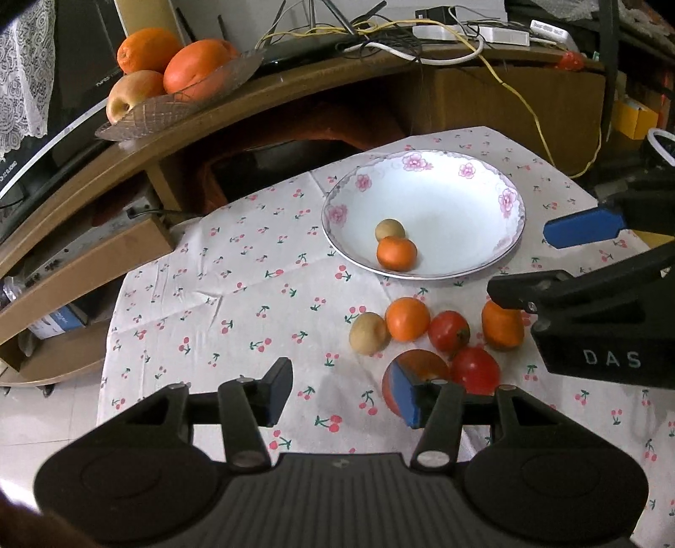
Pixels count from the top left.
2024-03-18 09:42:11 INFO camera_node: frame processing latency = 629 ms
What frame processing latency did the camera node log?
The logged frame processing latency was 629 ms.
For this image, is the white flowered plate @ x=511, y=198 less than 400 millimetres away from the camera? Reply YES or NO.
YES
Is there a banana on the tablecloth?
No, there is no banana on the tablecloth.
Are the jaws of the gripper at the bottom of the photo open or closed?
Open
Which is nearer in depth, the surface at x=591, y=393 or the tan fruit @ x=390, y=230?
the surface at x=591, y=393
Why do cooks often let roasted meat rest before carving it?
Resting lets the juices settle back into the meat, so less is lost when it is cut.
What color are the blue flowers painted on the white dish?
Pink
